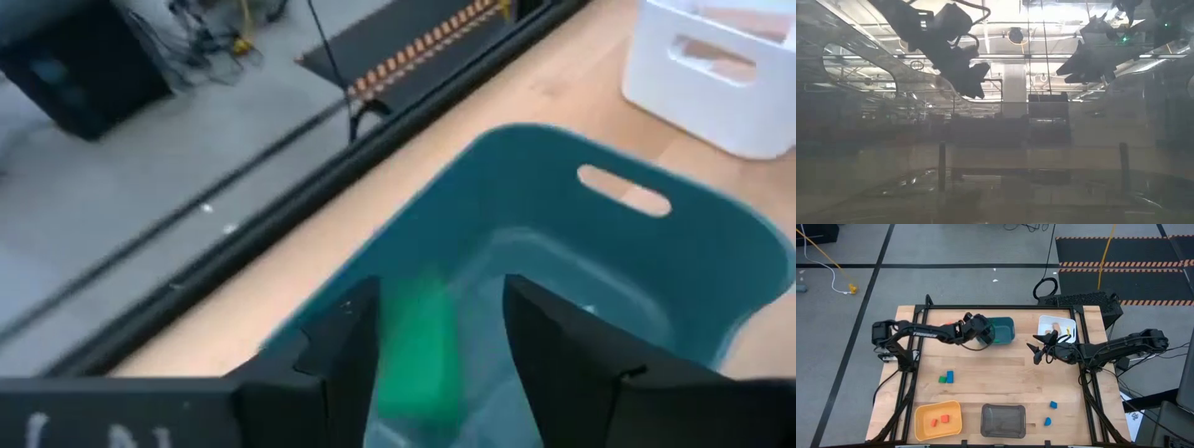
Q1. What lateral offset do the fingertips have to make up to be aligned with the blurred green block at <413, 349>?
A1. 0.4 cm to the left

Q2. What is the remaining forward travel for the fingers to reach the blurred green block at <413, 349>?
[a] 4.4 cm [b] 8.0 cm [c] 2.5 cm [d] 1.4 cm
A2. [b]

